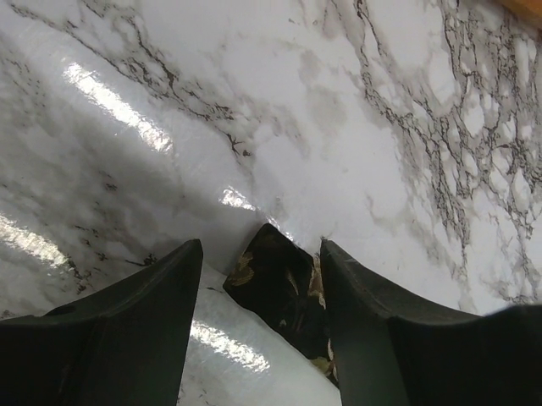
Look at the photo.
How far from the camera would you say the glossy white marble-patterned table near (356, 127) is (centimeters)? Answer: About 18.6 centimeters.
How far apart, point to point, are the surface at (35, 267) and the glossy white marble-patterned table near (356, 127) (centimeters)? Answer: About 16.6 centimeters.
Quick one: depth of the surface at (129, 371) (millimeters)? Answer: About 75 millimeters.
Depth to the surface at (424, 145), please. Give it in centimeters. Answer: About 21.3 centimeters.
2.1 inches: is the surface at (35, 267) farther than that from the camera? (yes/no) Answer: Yes.
